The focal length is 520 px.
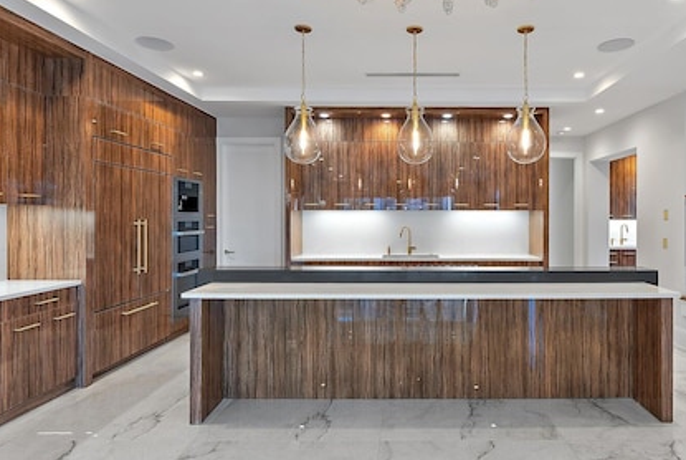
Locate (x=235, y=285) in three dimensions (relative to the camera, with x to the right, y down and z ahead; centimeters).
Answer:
(-74, 39, 385)

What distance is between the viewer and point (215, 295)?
345cm

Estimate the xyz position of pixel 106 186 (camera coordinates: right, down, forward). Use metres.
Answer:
(-2.01, -0.38, 4.79)

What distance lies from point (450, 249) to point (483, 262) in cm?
60

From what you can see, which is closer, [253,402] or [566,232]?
[253,402]

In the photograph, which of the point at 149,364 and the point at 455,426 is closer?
the point at 455,426

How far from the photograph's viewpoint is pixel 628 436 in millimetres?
3032

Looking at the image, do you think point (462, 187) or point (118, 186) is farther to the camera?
point (462, 187)

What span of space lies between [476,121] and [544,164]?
39.4 inches

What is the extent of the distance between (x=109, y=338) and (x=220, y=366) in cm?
140

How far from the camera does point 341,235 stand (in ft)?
23.0

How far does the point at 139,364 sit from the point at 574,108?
5.58m

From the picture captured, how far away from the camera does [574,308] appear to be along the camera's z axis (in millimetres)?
3665

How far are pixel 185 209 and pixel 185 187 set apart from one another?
0.82 ft

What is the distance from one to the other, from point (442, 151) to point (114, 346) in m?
4.05

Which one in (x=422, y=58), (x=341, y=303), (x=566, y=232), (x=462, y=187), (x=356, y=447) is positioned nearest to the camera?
(x=356, y=447)

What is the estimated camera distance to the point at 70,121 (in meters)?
4.49

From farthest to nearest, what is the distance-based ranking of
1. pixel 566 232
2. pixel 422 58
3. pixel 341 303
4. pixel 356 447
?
pixel 566 232, pixel 422 58, pixel 341 303, pixel 356 447

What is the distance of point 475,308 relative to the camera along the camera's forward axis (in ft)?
12.4

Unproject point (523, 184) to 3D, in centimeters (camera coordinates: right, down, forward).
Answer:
(225, -57, 626)

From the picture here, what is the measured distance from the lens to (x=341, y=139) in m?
6.48

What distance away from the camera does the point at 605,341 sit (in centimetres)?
366

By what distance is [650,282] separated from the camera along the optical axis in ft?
11.8
